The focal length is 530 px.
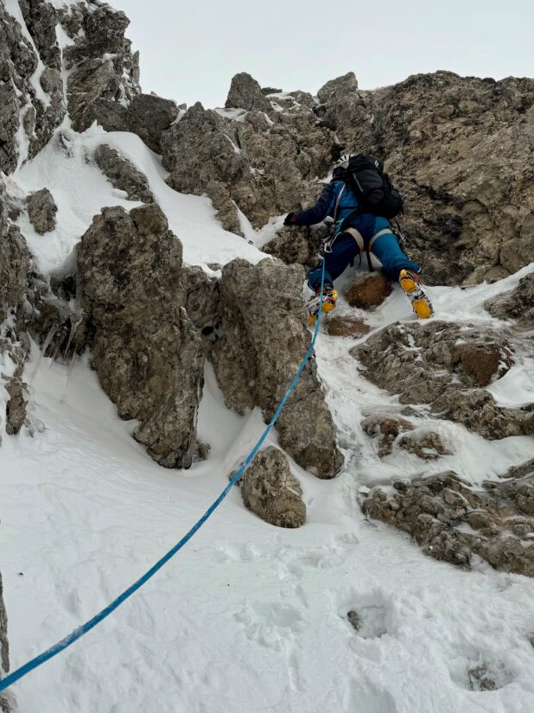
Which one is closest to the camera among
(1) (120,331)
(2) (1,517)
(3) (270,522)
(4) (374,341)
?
(2) (1,517)

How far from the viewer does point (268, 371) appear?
8915 mm

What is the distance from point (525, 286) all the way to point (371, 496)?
19.3 feet

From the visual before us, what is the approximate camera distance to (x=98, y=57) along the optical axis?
56.0 ft

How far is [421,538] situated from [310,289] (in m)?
7.50

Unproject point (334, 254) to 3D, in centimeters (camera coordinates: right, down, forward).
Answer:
(169, -254, 1308)

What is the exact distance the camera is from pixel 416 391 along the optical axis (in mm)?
9391

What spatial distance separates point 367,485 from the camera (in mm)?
7995

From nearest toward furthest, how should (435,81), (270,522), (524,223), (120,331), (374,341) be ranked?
(270,522), (120,331), (374,341), (524,223), (435,81)

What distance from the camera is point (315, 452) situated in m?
8.31

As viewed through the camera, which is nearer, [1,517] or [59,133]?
[1,517]

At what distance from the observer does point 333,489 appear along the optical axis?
26.3 ft

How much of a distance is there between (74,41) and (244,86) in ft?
20.1

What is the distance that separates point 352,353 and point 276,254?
196 inches

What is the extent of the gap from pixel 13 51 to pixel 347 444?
37.0ft

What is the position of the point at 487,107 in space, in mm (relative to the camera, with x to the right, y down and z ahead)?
(6652, -7495, 15445)

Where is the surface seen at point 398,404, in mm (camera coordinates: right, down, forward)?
(2353, 836, 9478)

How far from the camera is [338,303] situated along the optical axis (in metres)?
13.0

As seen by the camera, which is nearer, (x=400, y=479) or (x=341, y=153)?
(x=400, y=479)

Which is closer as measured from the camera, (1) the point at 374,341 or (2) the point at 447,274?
(1) the point at 374,341

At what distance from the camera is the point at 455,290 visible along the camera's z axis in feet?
41.7

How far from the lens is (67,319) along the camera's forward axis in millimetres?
8717

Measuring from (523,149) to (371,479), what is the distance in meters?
11.0
